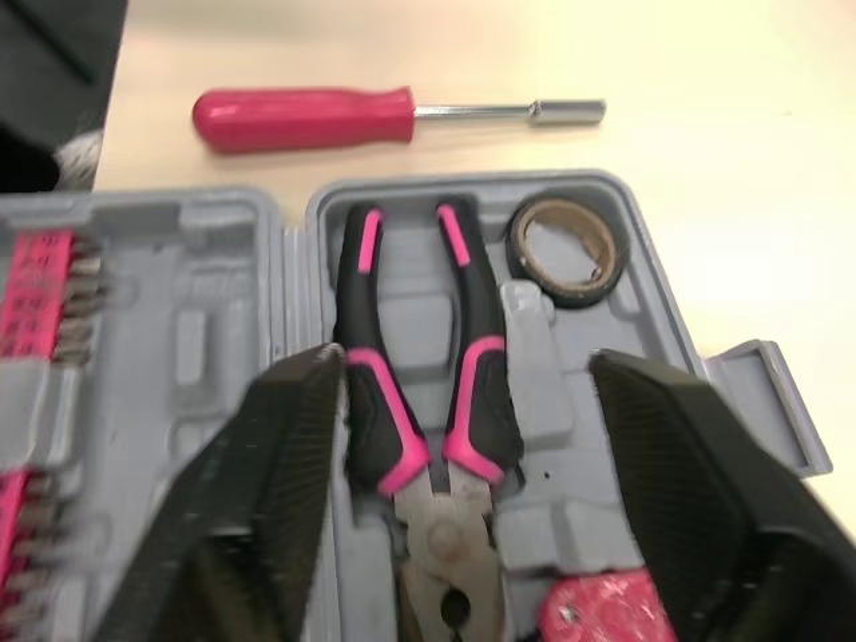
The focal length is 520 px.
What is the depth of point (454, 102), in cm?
23.3
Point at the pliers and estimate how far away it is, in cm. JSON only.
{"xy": [450, 571], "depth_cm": 13.7}
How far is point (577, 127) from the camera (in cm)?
23.2
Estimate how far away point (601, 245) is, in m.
0.193
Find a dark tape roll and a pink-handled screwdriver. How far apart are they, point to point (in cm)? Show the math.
Dark tape roll: pixel (605, 240), depth ~ 19.2 cm
Pink-handled screwdriver: pixel (238, 121), depth ~ 20.2 cm
Offset in the image plane ~ 14.7 cm
Depth offset = 20.2 - 19.2 = 1.0 cm
Straight-line distance = sqrt(offset in the image plane**2 + depth offset**2) = sqrt(14.7**2 + 1.0**2) = 14.7 cm
